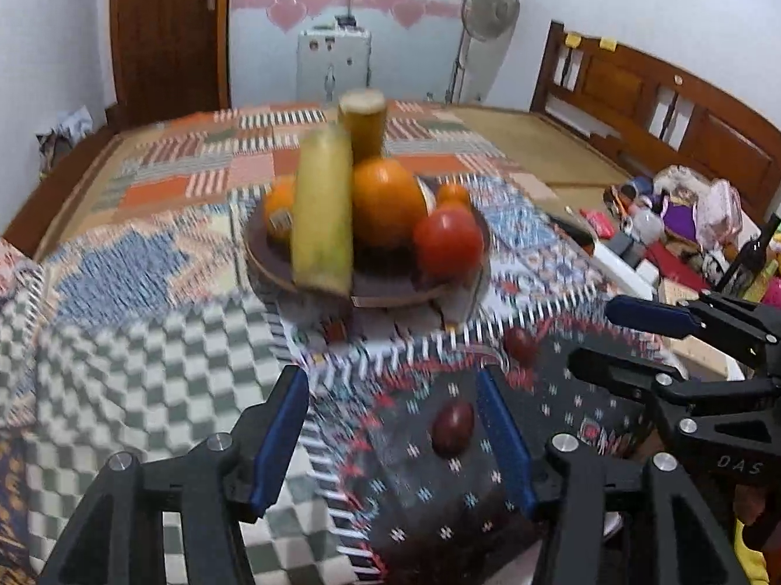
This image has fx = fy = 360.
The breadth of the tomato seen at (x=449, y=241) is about 4.4 cm.
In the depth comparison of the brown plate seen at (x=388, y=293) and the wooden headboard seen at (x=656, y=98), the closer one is the brown plate.
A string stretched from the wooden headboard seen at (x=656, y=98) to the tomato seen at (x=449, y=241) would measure 138.9 cm.
